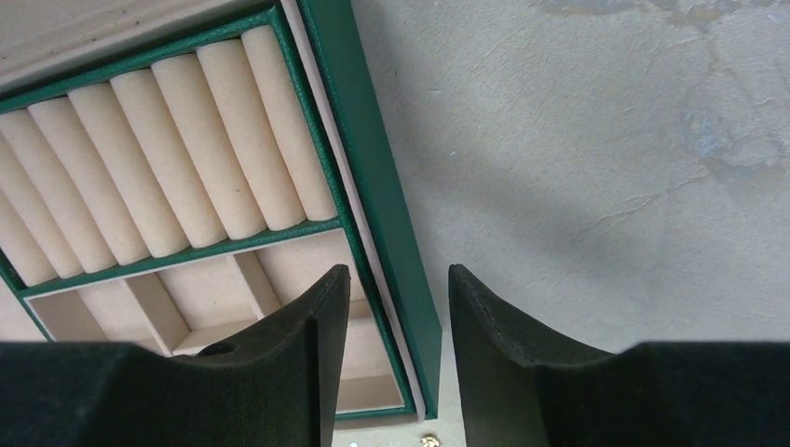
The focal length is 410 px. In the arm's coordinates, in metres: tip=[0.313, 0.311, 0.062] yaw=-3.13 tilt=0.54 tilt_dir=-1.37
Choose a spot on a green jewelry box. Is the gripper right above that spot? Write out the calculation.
Green jewelry box: pixel (314, 25)
Going straight down, the gripper lands at: (398, 271)
Offset right in the image ≈ -0.022 m
Offset up in the image ≈ 0.081 m
Image right, in the arm's axes = (cos(yaw), sin(yaw)) = (cos(-3.13), sin(-3.13)) = (-1.000, -0.012)
Image up, in the arm's axes = (-sin(yaw), cos(yaw)) = (0.012, -1.000)
Move = offset right × image right + offset up × image up = -0.022 × (-1.000, -0.012) + 0.081 × (0.012, -1.000) = (0.023, -0.081) m
Goal = tip + move = (0.313, 0.311) + (0.023, -0.081) = (0.336, 0.230) m
Distance to move = √(0.023² + (-0.081)²) = 0.084 m
Lined up (within 0.02 m)? 0.084 ≥ 0.02, so no
